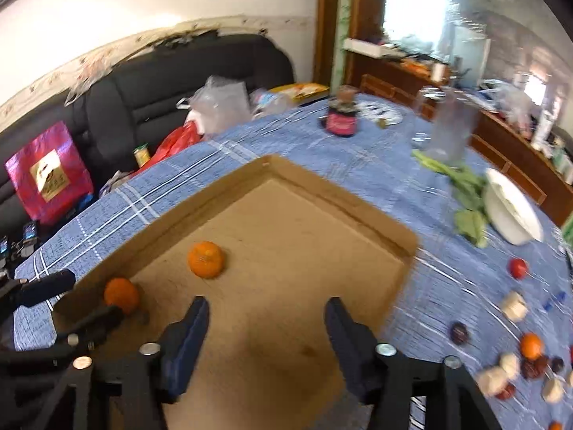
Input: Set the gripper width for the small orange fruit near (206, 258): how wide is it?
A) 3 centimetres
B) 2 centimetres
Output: A
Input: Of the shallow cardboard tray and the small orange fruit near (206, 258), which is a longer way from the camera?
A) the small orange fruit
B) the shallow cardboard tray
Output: B
